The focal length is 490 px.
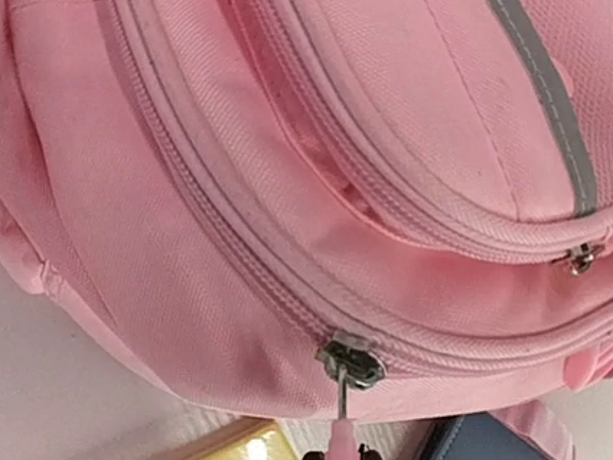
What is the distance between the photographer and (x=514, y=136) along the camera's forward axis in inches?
3.88

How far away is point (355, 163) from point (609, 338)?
0.11m

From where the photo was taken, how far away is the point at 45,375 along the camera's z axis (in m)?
0.17

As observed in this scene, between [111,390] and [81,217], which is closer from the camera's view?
[81,217]

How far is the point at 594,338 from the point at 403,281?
7.0cm

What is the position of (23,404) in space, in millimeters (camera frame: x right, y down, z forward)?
(-111, 68, 162)

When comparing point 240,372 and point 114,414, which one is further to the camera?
point 114,414

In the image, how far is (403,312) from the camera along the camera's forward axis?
0.10m

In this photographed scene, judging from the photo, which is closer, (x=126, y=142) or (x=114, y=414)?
(x=126, y=142)

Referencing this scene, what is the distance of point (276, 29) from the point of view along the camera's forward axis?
0.292 feet

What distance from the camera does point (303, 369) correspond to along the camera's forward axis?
0.09 meters

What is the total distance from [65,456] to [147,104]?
15.0cm

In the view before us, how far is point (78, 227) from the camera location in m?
0.10

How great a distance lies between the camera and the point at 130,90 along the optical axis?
3.67 inches

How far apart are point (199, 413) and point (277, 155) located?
5.29 inches

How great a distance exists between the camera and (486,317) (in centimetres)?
10.5

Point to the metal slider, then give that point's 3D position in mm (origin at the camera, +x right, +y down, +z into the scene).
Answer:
[349, 364], at (8, 25, 90)

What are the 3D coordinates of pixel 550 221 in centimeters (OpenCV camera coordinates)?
(5.4, -0.2, 10.0)
